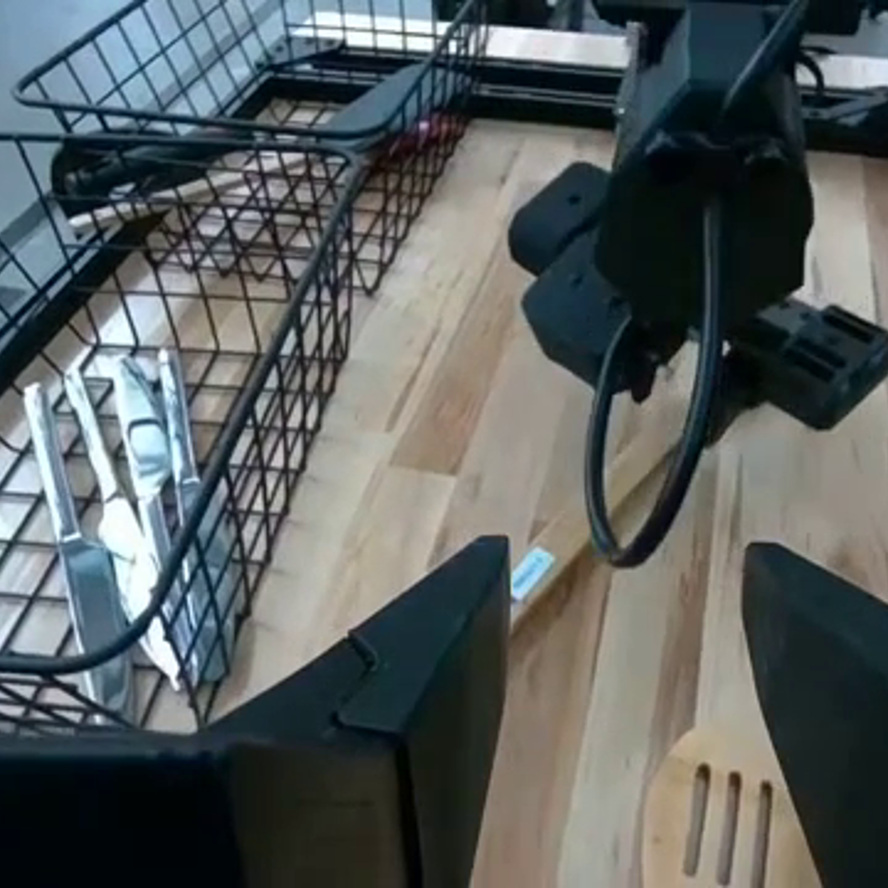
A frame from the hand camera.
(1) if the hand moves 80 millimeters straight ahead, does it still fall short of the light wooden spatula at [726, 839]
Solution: Yes
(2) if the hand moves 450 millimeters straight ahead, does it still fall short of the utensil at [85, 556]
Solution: No
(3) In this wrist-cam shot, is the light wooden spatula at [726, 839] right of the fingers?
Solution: Yes
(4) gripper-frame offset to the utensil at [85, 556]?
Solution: 9.2 inches to the left / 4.7 inches down / 9.3 inches forward
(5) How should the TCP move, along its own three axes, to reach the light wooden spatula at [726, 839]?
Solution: 2.0 inches to the right / 7.1 inches down / 5.2 inches forward
